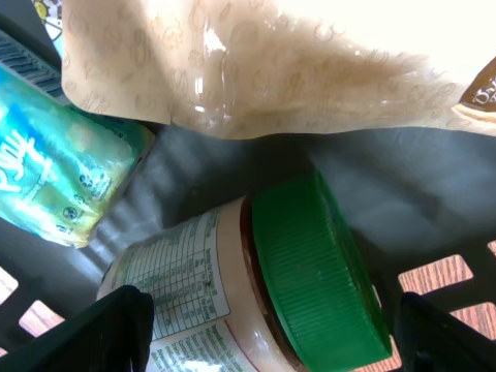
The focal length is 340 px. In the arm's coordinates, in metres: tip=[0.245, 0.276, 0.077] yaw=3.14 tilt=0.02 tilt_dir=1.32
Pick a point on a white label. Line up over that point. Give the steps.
White label: at (168, 267)
Where the gripper would land: (269, 305)
Offset right in the picture ≈ -0.030 m
Offset up in the picture ≈ 0.006 m
Picture right, in the arm's axes = (cos(yaw), sin(yaw)) = (cos(3.14), sin(3.14)) = (-1.000, 0.002)
Picture up, in the arm's axes = (-sin(yaw), cos(yaw)) = (-0.002, -1.000)
Move = offset right × picture right + offset up × picture up = -0.030 × (-1.000, 0.002) + 0.006 × (-0.002, -1.000) = (0.030, -0.006) m
New position = tip + move = (0.245, 0.276) + (0.030, -0.006) = (0.275, 0.270) m
Length of the move = √(0.030² + (-0.006)²) = 0.031 m
Already lined up (within 0.02 m)? 0.031 ≥ 0.02, so no
